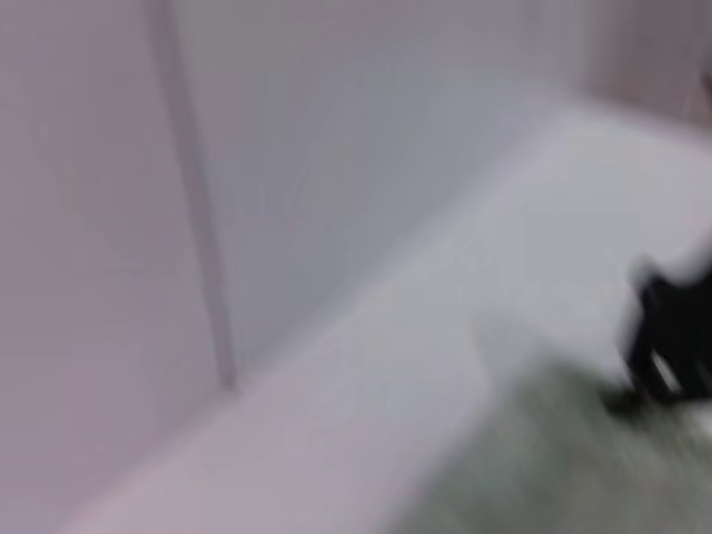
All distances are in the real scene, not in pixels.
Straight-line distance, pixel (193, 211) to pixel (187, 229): 0.4 in.
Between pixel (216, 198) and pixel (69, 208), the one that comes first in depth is pixel (69, 208).
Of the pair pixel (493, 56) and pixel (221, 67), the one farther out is pixel (493, 56).
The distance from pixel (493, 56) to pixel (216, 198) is 10.3 in.
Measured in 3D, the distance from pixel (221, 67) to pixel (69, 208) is 3.9 in.
